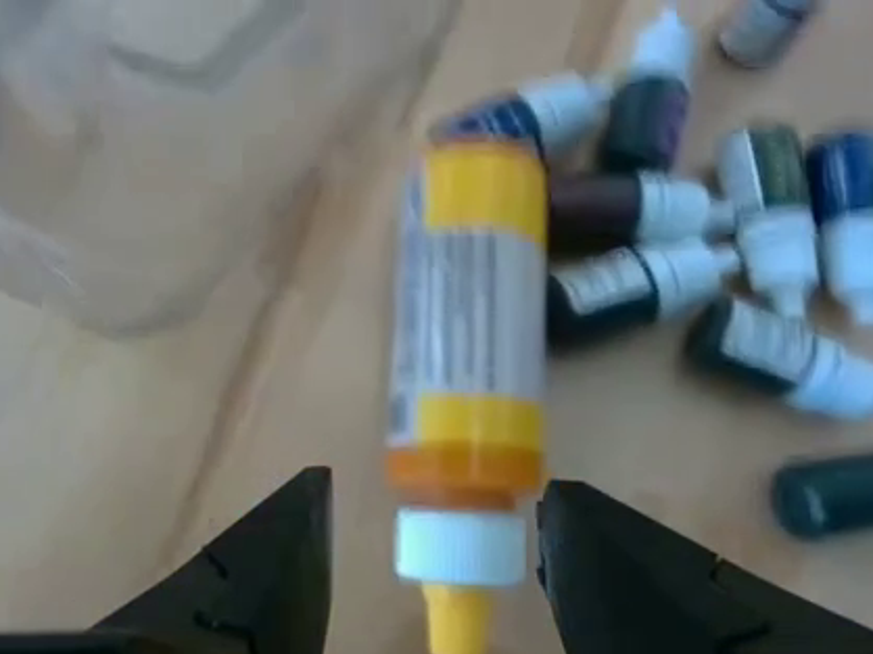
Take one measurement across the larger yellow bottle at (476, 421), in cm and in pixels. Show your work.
Physical size ≈ 3.2 cm
Edges: (391, 421), (542, 422)
Apparent size = √((542 - 391)² + (422 - 421)²) = 151 px
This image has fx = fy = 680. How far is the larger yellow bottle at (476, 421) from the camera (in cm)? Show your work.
Depth = focal length × physical size / apparent size = 680 × 3.2 / 151 = 14.4 cm
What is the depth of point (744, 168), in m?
0.17
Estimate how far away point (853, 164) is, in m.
0.16
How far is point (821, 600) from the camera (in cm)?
15.9
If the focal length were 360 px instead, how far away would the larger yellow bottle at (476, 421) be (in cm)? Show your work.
Depth = focal length × physical size / apparent size = 360 × 3.2 / 151 = 7.6 cm
